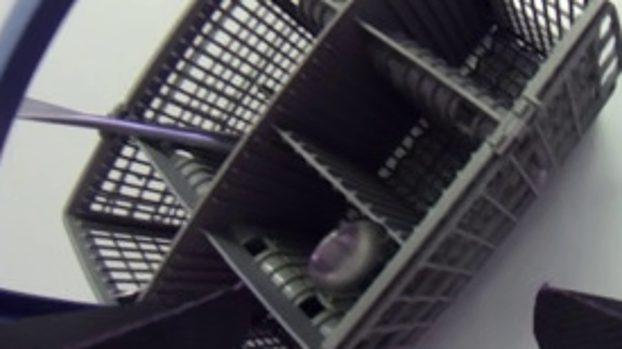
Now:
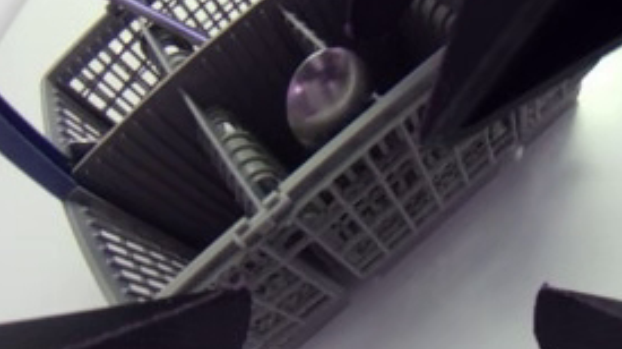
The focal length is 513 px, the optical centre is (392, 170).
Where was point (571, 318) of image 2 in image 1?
on the gripper
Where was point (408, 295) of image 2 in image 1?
[464, 334]
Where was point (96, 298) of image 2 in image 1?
out of view
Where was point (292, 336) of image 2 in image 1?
out of view
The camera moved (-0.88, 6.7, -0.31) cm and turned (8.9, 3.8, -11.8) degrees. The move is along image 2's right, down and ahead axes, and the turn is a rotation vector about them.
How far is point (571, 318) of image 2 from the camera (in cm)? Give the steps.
In image 1: it moves with the camera, so can't triangulate
Depth by eye: about 9.1 cm
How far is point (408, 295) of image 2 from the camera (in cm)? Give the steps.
In image 1: (464, 334)
Lens distortion: too large to triangulate
Depth by eye: about 24.4 cm
